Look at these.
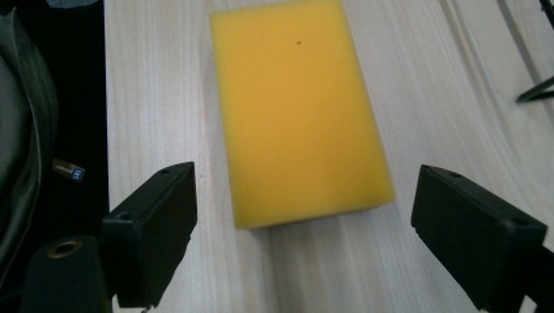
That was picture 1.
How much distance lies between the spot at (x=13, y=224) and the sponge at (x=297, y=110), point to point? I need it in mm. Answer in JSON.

{"value_mm": 255}

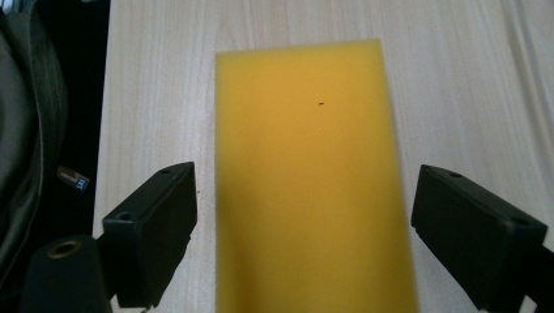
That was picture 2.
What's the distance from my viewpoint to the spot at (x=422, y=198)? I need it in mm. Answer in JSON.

{"value_mm": 82}

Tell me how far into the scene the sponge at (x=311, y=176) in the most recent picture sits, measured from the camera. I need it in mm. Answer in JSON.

{"value_mm": 81}

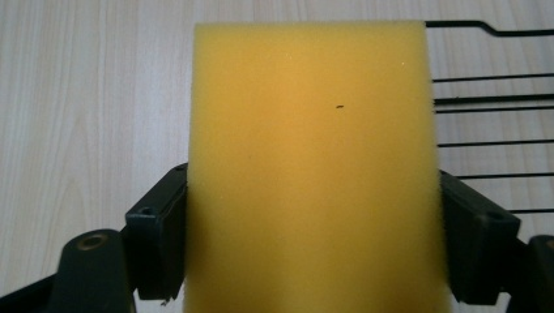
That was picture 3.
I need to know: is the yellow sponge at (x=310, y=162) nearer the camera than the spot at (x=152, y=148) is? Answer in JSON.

{"value": true}

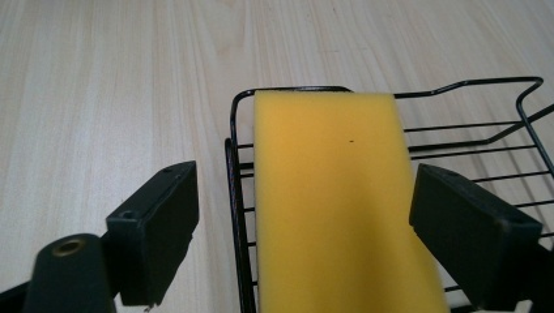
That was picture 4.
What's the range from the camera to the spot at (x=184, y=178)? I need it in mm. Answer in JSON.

{"value_mm": 80}

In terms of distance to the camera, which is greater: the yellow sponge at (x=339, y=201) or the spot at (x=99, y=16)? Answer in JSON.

{"value": "spot at (x=99, y=16)"}

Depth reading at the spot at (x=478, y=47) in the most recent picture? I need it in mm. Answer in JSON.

{"value_mm": 261}

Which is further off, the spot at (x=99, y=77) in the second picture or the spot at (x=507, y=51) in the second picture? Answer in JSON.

{"value": "spot at (x=99, y=77) in the second picture"}

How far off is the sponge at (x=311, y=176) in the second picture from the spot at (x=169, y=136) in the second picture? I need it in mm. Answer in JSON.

{"value_mm": 99}

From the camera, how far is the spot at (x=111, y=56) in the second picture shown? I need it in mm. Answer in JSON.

{"value_mm": 165}

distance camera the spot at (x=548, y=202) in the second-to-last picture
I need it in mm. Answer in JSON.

{"value_mm": 172}

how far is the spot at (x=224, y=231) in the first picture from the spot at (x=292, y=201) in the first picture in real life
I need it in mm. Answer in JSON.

{"value_mm": 50}

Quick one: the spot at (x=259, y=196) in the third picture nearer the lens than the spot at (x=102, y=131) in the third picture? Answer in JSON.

{"value": true}

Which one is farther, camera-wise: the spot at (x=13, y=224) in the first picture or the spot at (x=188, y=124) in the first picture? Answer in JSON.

{"value": "spot at (x=13, y=224) in the first picture"}

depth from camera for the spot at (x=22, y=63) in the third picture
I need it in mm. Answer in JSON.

{"value_mm": 199}

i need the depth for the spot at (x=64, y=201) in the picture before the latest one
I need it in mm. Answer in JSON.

{"value_mm": 180}

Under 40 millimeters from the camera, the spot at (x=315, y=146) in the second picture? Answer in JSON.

{"value": false}

